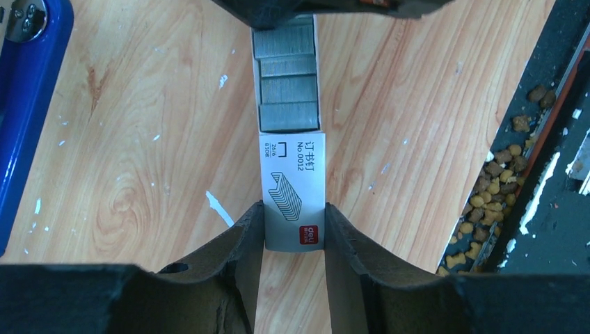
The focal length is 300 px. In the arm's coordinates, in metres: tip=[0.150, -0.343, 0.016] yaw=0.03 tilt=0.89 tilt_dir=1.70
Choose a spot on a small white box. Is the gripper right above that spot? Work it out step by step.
Small white box: pixel (294, 188)
Going straight down, the gripper lands at: (297, 205)
Gap right in the picture ≈ 0.000 m
Gap up in the picture ≈ 0.010 m
Picture right, in the arm's axes = (cos(yaw), sin(yaw)) = (cos(0.03), sin(0.03)) = (1.000, 0.030)
Picture up, in the arm's axes = (-sin(yaw), cos(yaw)) = (-0.030, 1.000)
Move = gap right × picture right + gap up × picture up = 0.000 × (1.000, 0.030) + 0.010 × (-0.030, 1.000) = (0.000, 0.010) m
Target = tip + move = (0.150, -0.343) + (0.000, 0.010) = (0.150, -0.333) m
Distance to move = √(0.000² + 0.010²) = 0.010 m
Lined up (within 0.02 m)? 0.010 < 0.02, so yes
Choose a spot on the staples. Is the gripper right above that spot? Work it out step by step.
Staples: pixel (286, 90)
Going straight down, the gripper lands at: (297, 205)
Gap right in the picture ≈ -0.003 m
Gap up in the picture ≈ 0.053 m
Picture right, in the arm's axes = (cos(yaw), sin(yaw)) = (cos(0.03), sin(0.03)) = (1.000, 0.030)
Picture up, in the arm's axes = (-sin(yaw), cos(yaw)) = (-0.030, 1.000)
Move = gap right × picture right + gap up × picture up = -0.003 × (1.000, 0.030) + 0.053 × (-0.030, 1.000) = (-0.005, 0.053) m
Target = tip + move = (0.150, -0.343) + (-0.005, 0.053) = (0.145, -0.290) m
Distance to move = √((-0.005)² + 0.053²) = 0.053 m
Lined up (within 0.02 m)? 0.053 ≥ 0.02, so no
